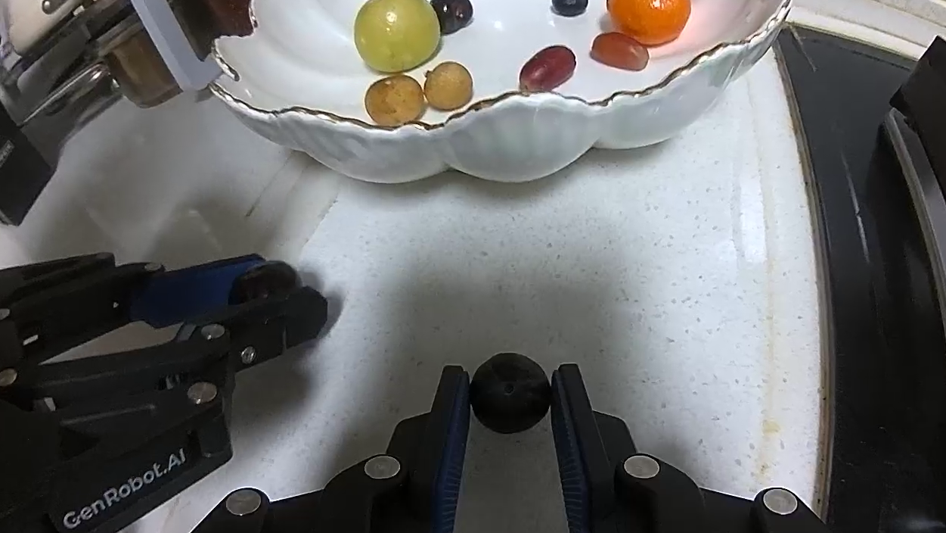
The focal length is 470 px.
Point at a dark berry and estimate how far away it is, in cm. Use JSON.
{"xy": [511, 392], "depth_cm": 11.8}
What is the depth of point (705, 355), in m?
0.136
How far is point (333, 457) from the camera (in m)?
0.132
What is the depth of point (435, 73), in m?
0.199
